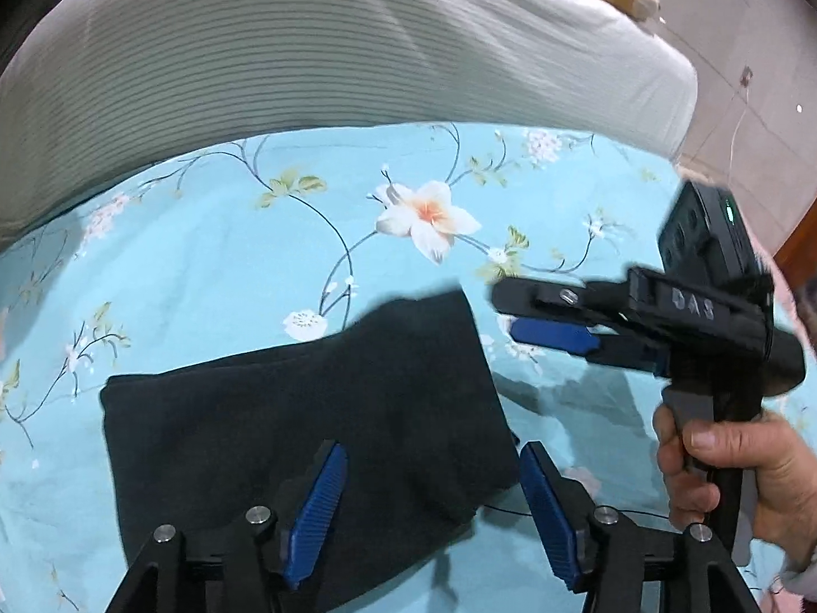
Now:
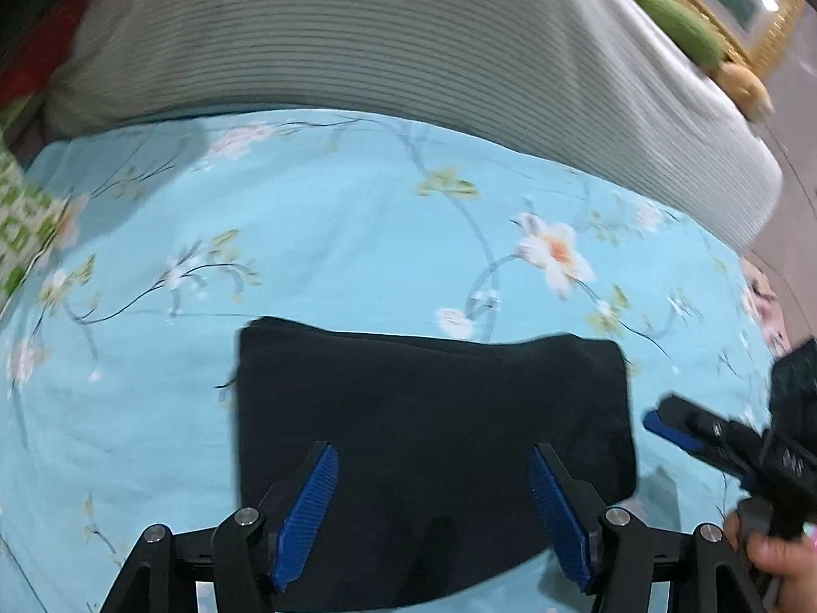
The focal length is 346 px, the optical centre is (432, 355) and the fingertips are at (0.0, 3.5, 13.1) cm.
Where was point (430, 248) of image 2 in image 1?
[276, 256]
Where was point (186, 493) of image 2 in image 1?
[107, 547]
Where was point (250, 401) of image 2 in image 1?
[114, 454]
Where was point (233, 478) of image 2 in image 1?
[118, 532]
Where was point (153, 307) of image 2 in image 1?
[62, 392]
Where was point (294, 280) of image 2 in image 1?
[154, 333]
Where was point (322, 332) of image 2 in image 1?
[148, 377]
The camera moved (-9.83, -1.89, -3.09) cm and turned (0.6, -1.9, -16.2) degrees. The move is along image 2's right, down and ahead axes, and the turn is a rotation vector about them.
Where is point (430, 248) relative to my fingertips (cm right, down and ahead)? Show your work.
Same point in image 1: (276, 256)
Lens distortion: too large to triangulate
Estimated depth ≈ 30.5 cm
Right of the camera ≈ -0.2 cm
Down from the camera ≈ -9.8 cm
Offset = (right, down, depth) − fingertips = (-0.2, -9.8, 30.5) − (0.0, 3.5, 13.1) = (-0.2, -13.3, 17.4) cm
Between the fingers? no
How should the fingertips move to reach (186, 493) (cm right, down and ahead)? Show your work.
Same point in image 1: (107, 547)
Lens distortion: too large to triangulate
Estimated depth ≈ 17.4 cm
Right of the camera ≈ -16.4 cm
Down from the camera ≈ 9.2 cm
Offset = (right, down, depth) − fingertips = (-16.4, 9.2, 17.4) − (0.0, 3.5, 13.1) = (-16.4, 5.7, 4.3) cm
Between the fingers? no
